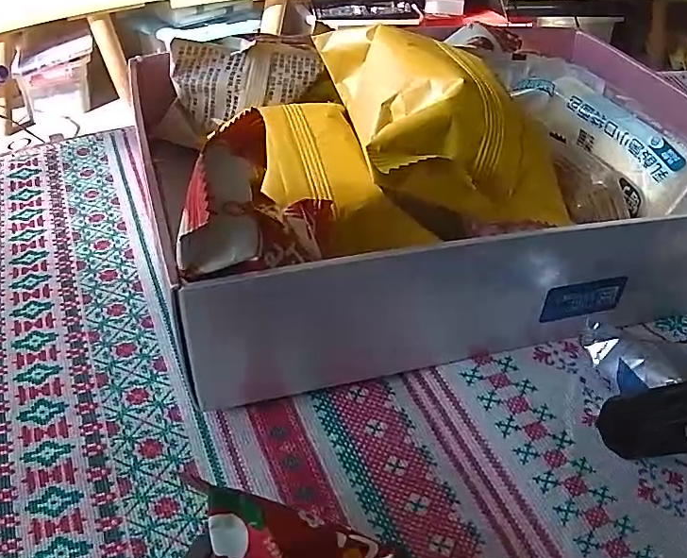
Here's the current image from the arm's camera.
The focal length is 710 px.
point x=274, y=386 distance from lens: 20.1 cm
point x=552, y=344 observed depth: 22.5 cm
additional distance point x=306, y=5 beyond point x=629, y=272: 93.2 cm
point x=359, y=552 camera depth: 13.0 cm
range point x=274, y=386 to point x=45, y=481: 7.2 cm
